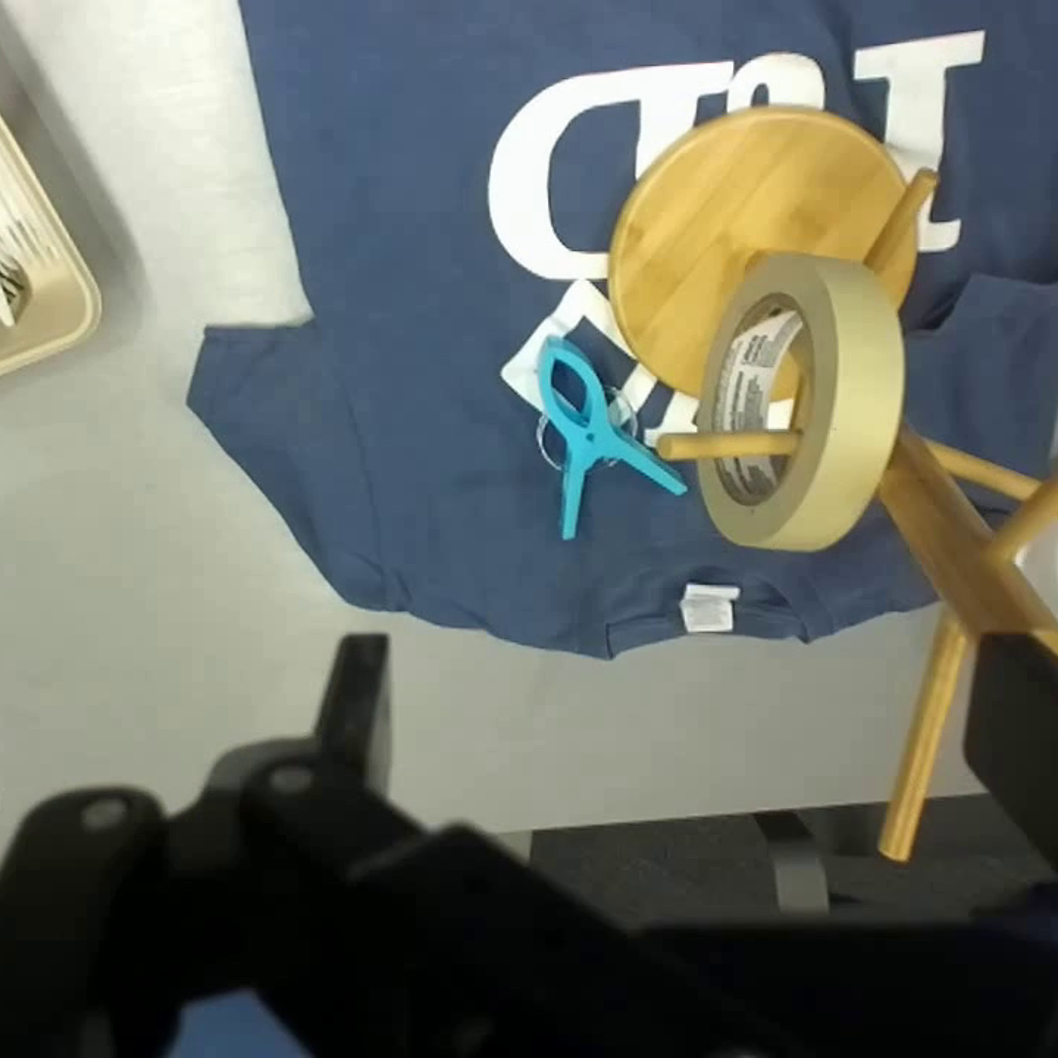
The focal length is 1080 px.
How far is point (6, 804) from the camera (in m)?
0.83
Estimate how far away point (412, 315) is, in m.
0.61
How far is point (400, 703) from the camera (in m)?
0.77
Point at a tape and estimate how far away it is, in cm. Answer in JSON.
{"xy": [811, 306], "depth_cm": 38.1}
